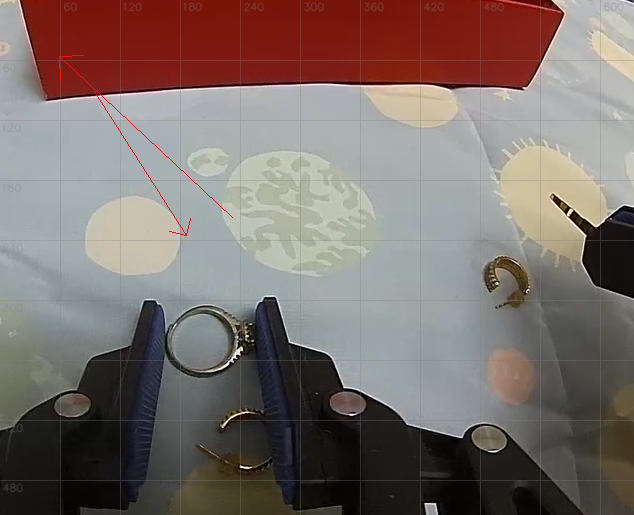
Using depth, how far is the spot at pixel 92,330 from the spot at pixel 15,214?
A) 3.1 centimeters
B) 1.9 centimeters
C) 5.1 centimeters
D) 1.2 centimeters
C) 5.1 centimeters
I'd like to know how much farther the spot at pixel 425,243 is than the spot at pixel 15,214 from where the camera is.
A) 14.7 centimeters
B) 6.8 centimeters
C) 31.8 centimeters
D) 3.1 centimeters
D) 3.1 centimeters
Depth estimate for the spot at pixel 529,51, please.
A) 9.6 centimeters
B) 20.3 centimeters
B) 20.3 centimeters
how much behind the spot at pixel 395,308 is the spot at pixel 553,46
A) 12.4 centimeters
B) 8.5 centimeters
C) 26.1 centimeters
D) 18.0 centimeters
A) 12.4 centimeters
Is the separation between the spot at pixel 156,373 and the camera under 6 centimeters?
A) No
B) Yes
A) No
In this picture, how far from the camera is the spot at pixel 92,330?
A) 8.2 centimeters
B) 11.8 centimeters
B) 11.8 centimeters
